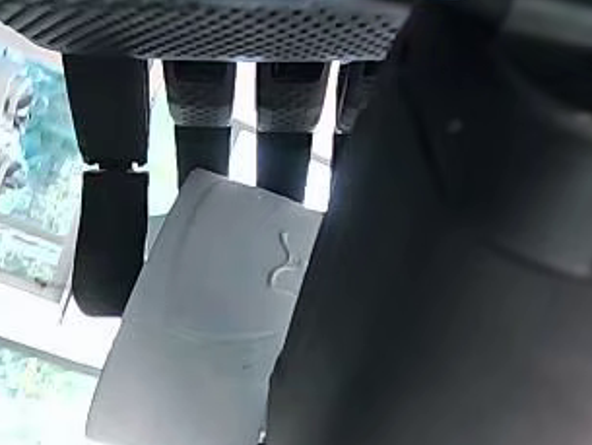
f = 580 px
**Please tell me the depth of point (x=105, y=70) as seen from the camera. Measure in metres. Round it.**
0.12 metres

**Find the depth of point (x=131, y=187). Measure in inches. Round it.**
5 inches

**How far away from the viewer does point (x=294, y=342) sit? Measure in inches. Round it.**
3 inches

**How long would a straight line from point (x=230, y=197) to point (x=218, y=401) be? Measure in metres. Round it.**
0.05 metres

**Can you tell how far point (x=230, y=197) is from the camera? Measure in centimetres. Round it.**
13 centimetres

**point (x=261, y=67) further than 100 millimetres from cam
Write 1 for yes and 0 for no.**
1

